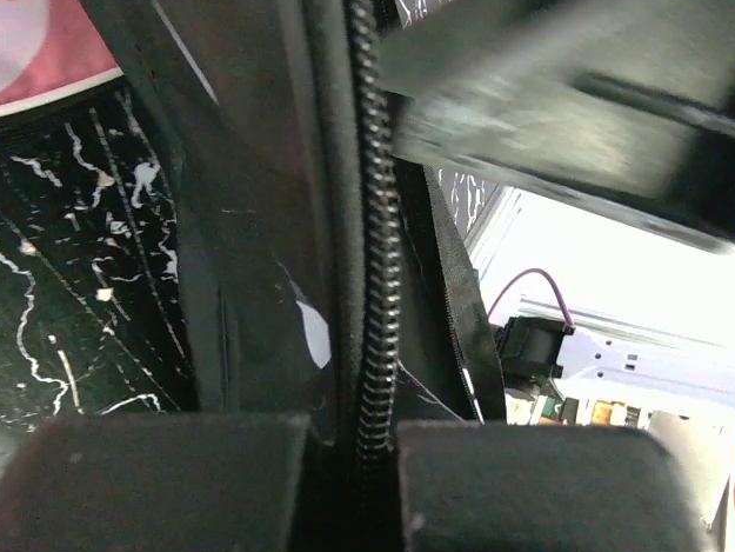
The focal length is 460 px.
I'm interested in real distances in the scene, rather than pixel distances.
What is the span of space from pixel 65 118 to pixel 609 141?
7.32 inches

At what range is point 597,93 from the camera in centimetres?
9.2

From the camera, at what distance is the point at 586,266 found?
79.6 cm

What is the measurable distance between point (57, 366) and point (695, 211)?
0.228m

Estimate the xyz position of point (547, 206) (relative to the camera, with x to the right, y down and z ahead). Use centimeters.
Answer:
(30.4, -11.7, 77.1)

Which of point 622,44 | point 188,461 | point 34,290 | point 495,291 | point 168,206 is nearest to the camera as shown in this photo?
point 188,461

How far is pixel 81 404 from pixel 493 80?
0.696 ft

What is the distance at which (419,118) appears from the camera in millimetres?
93

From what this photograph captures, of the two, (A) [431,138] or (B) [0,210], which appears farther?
(B) [0,210]

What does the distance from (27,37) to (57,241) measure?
74 millimetres

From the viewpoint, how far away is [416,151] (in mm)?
98

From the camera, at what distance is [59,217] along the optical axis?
0.590 ft

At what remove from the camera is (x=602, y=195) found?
10.2 cm

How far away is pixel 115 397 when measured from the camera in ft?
0.709

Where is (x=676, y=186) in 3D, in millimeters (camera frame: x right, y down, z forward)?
(69, -20, 101)

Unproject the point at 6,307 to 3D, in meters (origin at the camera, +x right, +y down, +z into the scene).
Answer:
(-0.135, 0.012, 0.171)

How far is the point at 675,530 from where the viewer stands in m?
0.029

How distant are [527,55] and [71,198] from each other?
176 mm

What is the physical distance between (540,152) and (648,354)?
422 mm

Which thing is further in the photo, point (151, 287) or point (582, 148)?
point (151, 287)

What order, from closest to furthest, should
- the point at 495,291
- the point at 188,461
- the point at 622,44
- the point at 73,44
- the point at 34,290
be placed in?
the point at 188,461
the point at 622,44
the point at 73,44
the point at 34,290
the point at 495,291

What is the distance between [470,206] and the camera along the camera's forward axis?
0.565m

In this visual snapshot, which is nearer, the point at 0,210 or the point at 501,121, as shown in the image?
the point at 501,121
